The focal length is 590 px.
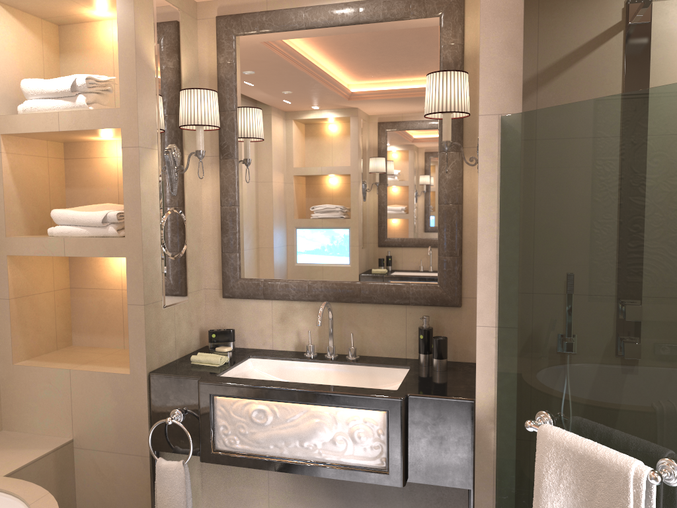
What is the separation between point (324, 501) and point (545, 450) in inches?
57.9

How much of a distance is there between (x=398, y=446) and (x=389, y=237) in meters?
0.90

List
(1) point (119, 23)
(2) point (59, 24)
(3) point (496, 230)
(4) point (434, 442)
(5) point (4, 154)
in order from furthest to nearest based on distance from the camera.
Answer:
(2) point (59, 24)
(5) point (4, 154)
(1) point (119, 23)
(4) point (434, 442)
(3) point (496, 230)

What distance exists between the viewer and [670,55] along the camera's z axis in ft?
7.35

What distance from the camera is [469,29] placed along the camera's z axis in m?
2.44

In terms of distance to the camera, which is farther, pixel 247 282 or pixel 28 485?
pixel 247 282

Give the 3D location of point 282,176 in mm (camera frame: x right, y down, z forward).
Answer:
(-257, -354, 2694)

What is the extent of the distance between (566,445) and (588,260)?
2660 mm

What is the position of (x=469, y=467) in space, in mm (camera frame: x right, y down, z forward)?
(464, 759, 2082)

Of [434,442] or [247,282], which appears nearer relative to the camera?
[434,442]

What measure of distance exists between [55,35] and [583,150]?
3.28 m

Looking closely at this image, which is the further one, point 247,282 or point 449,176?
point 247,282

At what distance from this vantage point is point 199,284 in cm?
283

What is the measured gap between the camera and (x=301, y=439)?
2221 mm

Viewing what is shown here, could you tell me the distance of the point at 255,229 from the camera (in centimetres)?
275

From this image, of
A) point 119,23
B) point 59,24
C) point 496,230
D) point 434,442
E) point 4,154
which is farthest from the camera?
point 59,24

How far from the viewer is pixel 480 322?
179 cm

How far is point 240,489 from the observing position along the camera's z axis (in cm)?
281

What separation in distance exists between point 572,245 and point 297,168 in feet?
7.07

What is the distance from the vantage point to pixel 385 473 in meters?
2.12

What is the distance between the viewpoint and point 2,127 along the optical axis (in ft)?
8.27

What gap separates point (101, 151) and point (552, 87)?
6.78 feet

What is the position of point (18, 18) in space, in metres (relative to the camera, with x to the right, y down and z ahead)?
(-1.42, -1.05, 2.61)
